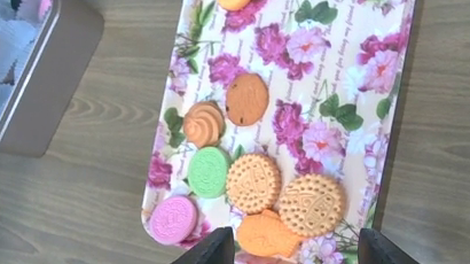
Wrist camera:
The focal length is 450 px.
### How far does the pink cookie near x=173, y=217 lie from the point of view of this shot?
38.6 centimetres

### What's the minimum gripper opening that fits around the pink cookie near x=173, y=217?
4.4 centimetres

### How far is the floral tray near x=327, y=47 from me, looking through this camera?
34.5 centimetres

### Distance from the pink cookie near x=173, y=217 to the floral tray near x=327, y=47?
19.0 centimetres

